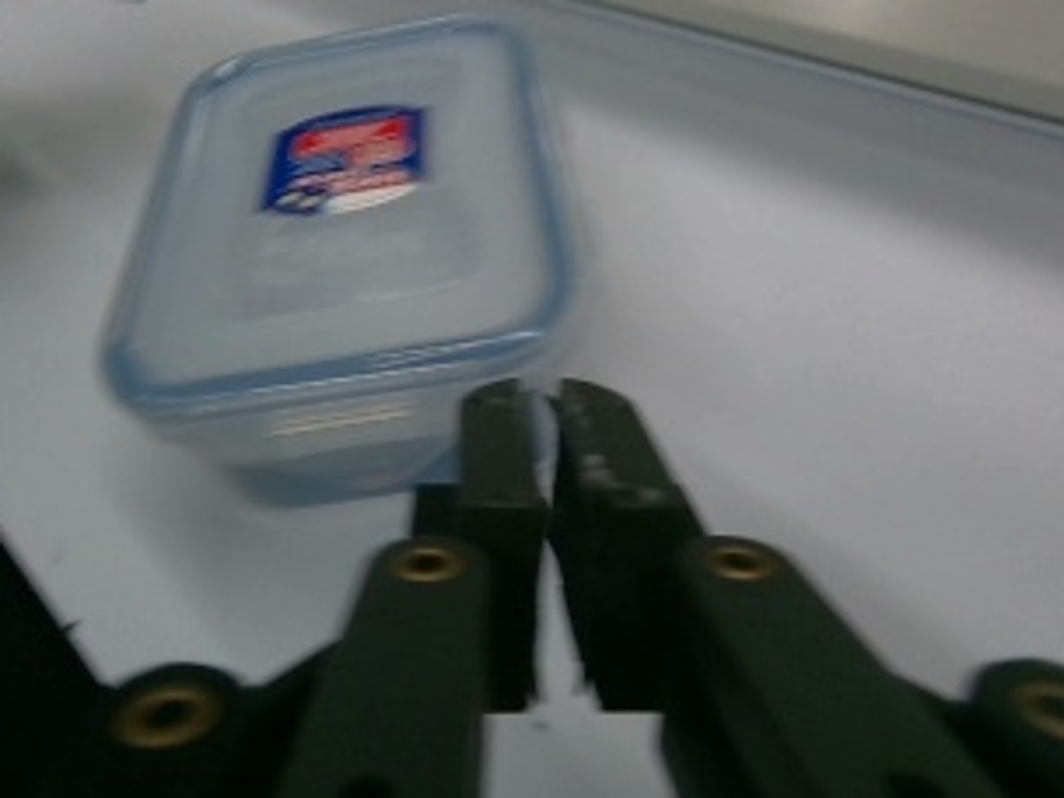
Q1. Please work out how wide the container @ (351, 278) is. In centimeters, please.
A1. 9.5

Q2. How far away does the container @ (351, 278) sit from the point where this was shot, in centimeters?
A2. 14.6

